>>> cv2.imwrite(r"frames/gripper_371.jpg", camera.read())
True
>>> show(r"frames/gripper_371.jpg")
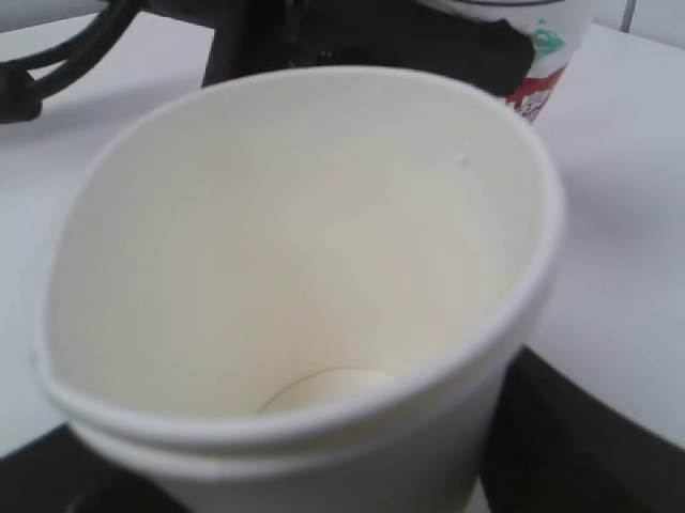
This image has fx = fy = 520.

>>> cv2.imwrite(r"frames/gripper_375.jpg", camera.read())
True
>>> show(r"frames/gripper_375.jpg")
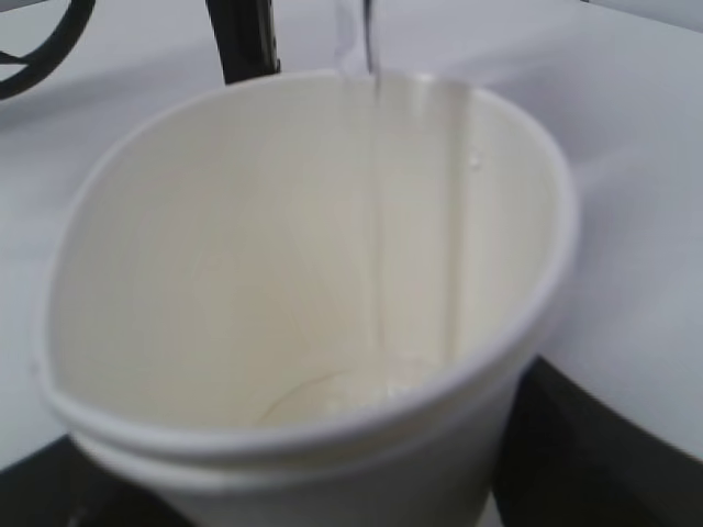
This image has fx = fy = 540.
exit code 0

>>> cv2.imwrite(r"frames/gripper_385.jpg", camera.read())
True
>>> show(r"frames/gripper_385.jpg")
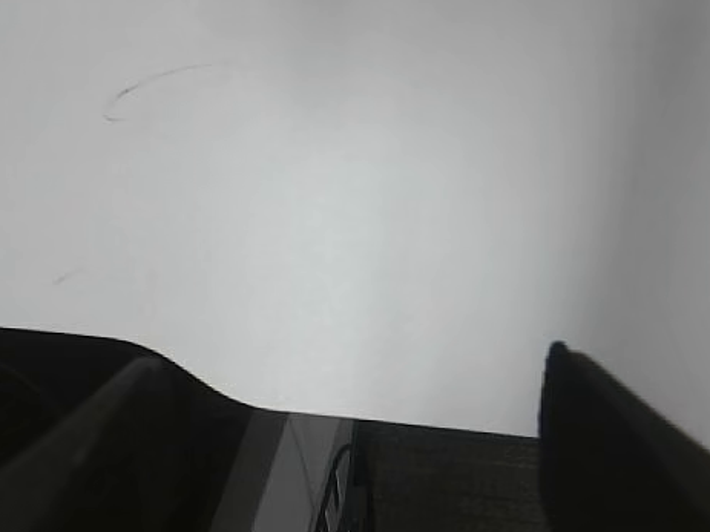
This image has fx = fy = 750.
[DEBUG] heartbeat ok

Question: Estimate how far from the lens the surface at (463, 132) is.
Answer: It's roughly 25.7 cm from the lens.

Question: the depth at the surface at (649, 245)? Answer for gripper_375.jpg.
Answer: It's 20.4 cm away.

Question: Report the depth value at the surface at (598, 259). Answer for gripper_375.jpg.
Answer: 20.2 cm, roughly.

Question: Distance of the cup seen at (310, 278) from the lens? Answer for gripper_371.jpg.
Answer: Depth: 13.8 cm.

